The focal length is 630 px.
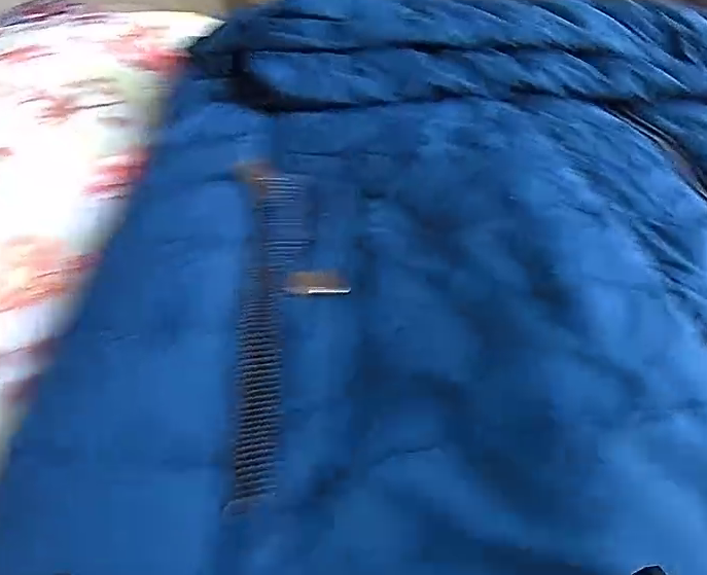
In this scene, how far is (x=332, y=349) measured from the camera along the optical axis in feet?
0.560

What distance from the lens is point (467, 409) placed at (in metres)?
0.146

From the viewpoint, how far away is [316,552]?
0.118 m

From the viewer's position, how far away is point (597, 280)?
177mm

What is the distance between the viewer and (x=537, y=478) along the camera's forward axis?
12.6cm

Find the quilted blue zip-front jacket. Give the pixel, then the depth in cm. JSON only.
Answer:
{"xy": [506, 424], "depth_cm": 14.0}

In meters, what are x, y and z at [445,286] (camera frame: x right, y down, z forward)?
(0.027, -0.001, 0.188)

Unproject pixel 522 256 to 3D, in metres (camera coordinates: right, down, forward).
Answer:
(0.051, -0.010, 0.192)

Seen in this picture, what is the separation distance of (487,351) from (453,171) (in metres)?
0.105

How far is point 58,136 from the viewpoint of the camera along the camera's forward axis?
1.103 feet

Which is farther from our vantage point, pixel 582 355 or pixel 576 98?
pixel 576 98

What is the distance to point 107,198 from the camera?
30.3 cm

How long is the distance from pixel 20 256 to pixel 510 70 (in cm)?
27.1

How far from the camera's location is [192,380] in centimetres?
16.0

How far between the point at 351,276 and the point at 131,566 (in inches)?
4.39

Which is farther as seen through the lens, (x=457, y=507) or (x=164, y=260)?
(x=164, y=260)

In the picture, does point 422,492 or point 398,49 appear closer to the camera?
point 422,492

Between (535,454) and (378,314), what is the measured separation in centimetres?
6.6
